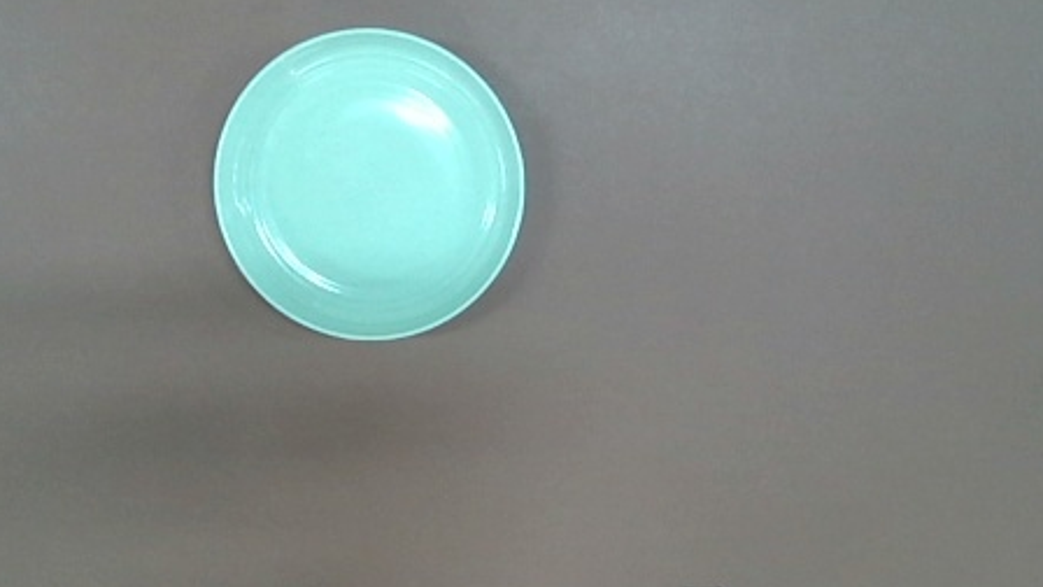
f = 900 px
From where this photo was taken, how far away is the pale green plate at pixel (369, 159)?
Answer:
about 0.595 m
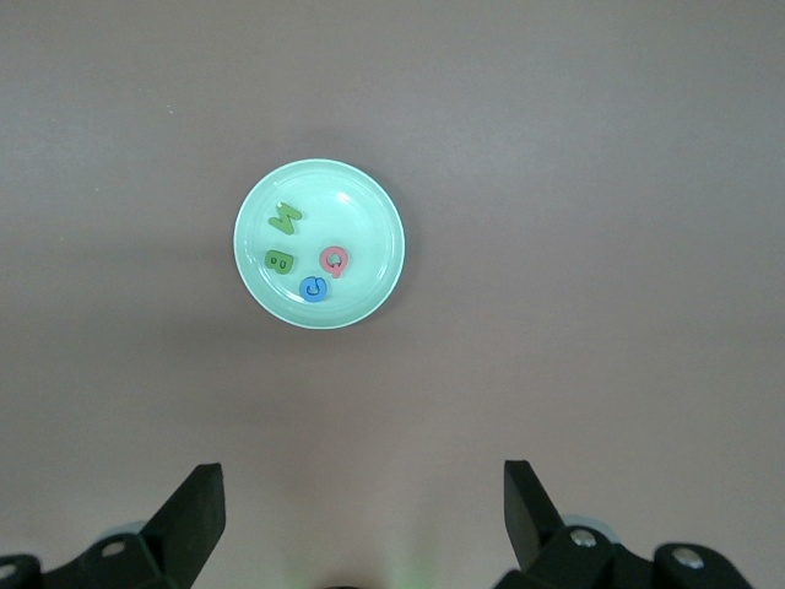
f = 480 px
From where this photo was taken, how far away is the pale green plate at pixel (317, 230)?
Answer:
about 0.571 m
